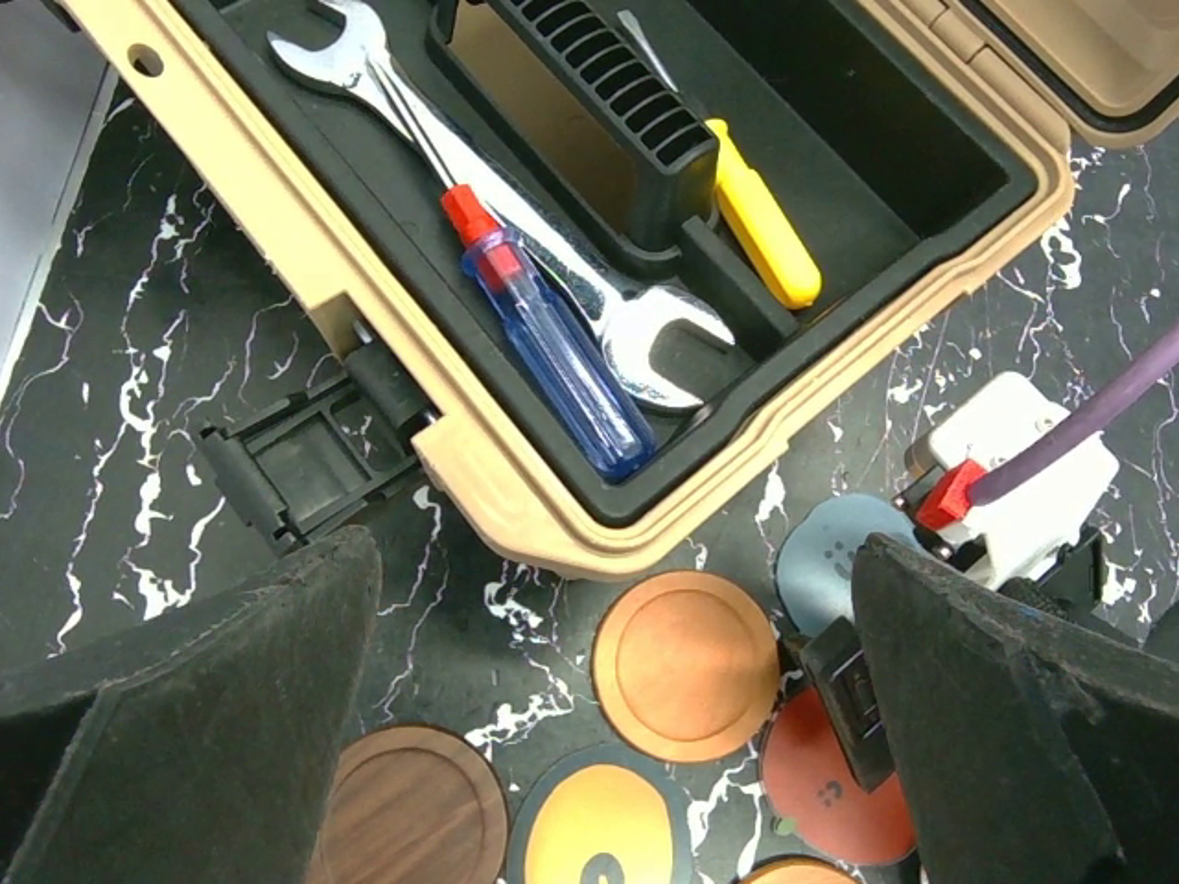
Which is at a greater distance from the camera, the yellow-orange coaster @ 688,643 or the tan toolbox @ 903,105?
The yellow-orange coaster.
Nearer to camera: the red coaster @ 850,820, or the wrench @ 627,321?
The wrench.
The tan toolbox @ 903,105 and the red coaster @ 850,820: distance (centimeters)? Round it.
31 centimeters.
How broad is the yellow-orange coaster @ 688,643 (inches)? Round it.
4 inches.
